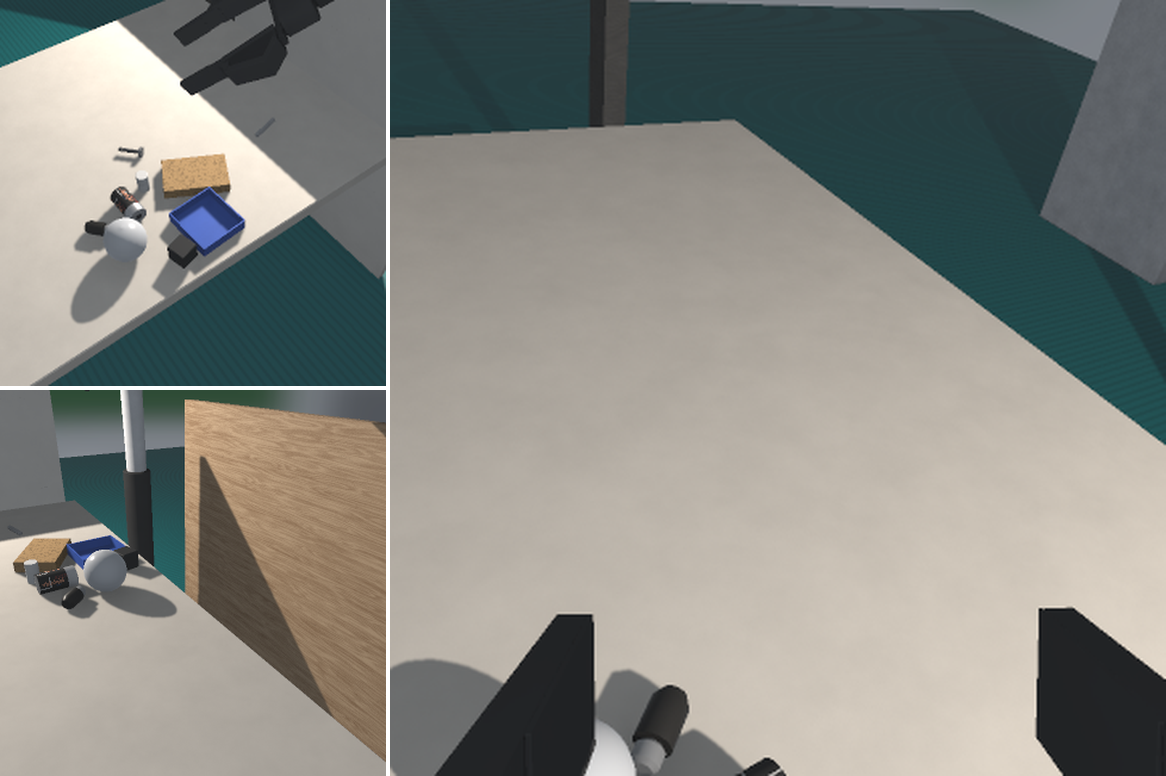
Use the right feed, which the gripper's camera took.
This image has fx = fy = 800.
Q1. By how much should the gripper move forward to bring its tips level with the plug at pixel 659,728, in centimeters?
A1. 27.2cm

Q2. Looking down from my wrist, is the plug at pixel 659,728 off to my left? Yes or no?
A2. yes

